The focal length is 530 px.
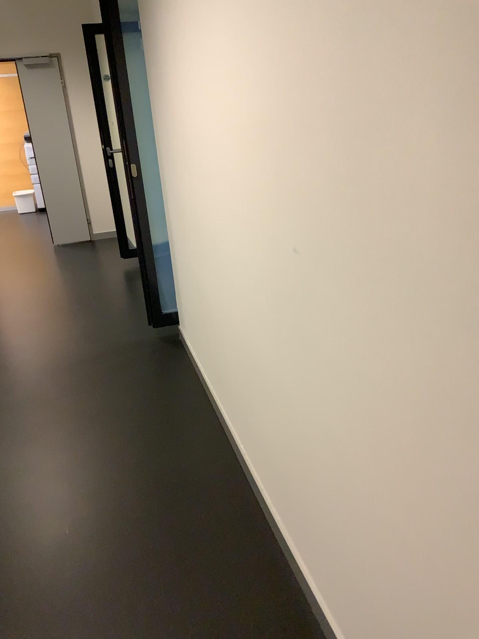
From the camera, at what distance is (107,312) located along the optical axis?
395 cm

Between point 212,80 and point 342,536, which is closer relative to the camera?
point 342,536

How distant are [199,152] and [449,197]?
57.3 inches

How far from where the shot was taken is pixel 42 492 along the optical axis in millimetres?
2129

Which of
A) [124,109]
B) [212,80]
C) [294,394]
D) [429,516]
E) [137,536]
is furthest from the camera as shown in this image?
[124,109]

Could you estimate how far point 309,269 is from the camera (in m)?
1.19

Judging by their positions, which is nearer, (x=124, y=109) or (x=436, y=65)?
(x=436, y=65)

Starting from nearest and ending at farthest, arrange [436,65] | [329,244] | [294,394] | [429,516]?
[436,65] → [429,516] → [329,244] → [294,394]

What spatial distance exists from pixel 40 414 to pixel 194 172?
1.46 m

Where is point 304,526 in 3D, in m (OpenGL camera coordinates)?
(0.19, -0.62, -1.53)

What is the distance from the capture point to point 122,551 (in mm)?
1798

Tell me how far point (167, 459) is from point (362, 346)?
4.82 ft

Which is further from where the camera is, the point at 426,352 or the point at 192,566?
the point at 192,566

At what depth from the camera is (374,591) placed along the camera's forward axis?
1.14 meters

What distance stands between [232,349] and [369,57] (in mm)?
1345

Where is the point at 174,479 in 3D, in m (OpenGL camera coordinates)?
(-0.26, -0.67, -2.13)

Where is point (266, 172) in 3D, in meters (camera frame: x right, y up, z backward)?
(0.07, 0.35, -1.34)

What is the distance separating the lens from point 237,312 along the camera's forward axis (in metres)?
1.88

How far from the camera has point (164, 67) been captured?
2.33 meters

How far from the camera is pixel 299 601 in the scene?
156cm

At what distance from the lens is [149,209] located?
3170mm

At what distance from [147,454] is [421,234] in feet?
5.97

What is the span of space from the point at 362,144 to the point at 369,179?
6cm
